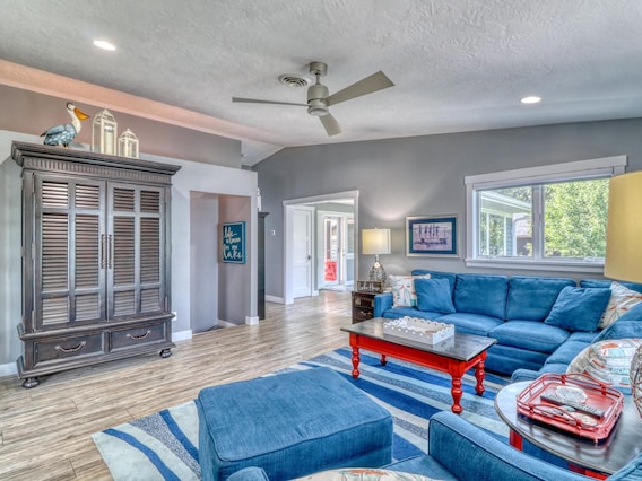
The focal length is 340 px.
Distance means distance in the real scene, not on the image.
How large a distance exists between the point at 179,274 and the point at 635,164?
517 centimetres

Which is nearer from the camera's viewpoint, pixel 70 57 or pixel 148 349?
pixel 70 57

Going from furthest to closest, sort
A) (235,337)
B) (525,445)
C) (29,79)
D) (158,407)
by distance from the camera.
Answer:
1. (235,337)
2. (29,79)
3. (158,407)
4. (525,445)

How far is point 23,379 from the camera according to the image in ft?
9.98

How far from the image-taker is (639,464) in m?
0.69

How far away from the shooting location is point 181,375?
328 cm

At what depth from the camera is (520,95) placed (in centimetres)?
298

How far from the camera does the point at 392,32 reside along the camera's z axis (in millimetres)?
2195

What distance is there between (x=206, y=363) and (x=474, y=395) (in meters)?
2.59

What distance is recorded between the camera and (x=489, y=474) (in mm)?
1013

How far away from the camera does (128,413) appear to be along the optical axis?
2.56m

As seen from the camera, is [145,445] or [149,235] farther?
[149,235]

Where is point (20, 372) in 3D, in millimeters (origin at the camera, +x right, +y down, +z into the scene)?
(-2637, 1158, 3000)

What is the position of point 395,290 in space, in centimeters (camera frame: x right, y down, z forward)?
(92, 63, 424)

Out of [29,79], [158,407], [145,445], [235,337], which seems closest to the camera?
[145,445]

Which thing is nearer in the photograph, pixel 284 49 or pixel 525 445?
pixel 525 445

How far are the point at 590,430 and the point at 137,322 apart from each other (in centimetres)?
368

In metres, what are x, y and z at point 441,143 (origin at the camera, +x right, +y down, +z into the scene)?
(1.64, -1.32, 4.66)

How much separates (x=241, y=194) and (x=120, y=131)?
170 centimetres

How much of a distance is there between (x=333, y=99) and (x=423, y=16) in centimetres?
90

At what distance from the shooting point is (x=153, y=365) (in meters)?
3.54

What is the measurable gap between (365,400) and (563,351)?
1.78 meters

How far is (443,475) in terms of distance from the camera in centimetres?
116
